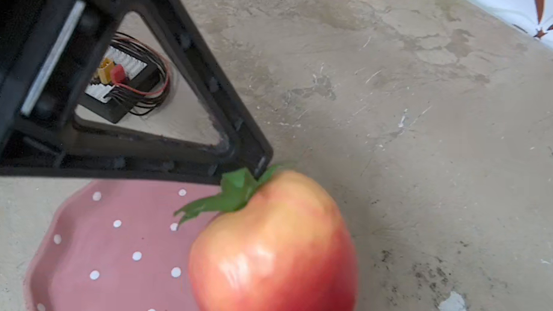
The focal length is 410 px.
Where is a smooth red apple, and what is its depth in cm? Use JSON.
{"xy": [272, 273], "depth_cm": 12.1}
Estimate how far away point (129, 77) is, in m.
0.38
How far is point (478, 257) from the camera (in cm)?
31.4
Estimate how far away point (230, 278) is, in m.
0.12
